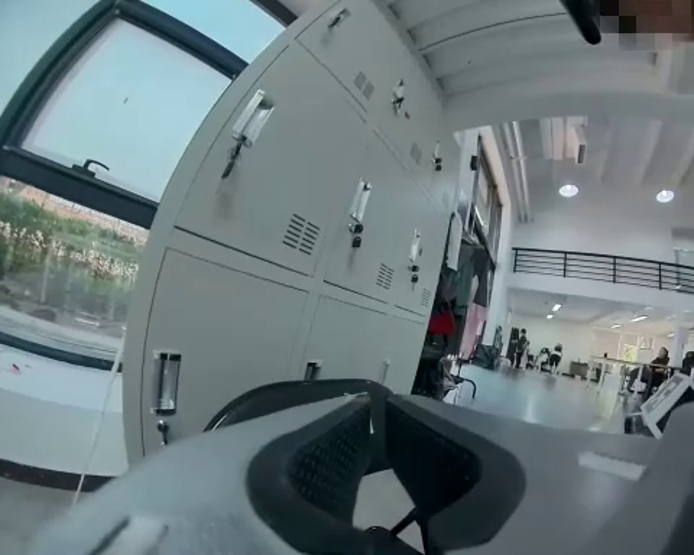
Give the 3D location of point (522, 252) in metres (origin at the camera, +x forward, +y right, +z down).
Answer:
(5.837, 5.736, -0.913)

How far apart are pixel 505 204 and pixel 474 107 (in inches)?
223.00

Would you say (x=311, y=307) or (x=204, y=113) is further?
(x=311, y=307)

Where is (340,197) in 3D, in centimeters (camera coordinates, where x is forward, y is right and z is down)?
(46.7, -1.6, -17.6)

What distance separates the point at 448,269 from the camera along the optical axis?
1.49 m

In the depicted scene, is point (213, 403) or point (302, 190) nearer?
point (213, 403)

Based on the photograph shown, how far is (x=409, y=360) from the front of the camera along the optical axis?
77.2 centimetres

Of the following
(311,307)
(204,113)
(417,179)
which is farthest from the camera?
(417,179)

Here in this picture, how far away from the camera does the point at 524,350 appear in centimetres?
545.1

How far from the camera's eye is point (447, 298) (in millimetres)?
1443

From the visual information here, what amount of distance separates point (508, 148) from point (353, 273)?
582.7 cm

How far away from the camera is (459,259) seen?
1538 millimetres

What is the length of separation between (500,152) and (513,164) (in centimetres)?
67.8

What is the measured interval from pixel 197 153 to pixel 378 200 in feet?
1.37

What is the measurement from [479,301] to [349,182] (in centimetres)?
157.3

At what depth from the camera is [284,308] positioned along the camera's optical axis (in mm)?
400

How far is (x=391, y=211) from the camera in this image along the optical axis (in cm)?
59.9

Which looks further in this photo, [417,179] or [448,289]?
[448,289]

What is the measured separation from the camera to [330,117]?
1.369 ft

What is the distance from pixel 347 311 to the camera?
1.695ft

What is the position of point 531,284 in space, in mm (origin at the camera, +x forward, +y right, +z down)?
(5433, 5737, 142)

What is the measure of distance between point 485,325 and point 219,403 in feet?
20.05

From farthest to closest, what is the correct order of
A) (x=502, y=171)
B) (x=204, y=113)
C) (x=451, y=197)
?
(x=502, y=171) > (x=451, y=197) > (x=204, y=113)
